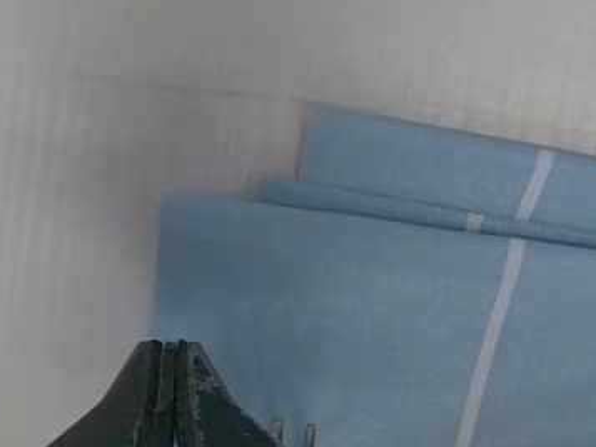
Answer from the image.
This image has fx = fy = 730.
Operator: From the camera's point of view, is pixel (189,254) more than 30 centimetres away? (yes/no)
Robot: No.
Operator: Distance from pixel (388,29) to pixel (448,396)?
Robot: About 7.9 centimetres.
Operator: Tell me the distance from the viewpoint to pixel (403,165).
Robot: About 15.6 centimetres.
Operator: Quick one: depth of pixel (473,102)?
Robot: About 15.6 centimetres.
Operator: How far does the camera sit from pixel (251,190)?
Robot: About 15.8 centimetres.
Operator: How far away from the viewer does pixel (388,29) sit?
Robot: About 15.3 centimetres.
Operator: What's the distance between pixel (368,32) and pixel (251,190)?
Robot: About 4.0 centimetres.
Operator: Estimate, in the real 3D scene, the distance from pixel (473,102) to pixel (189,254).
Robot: About 6.7 centimetres.
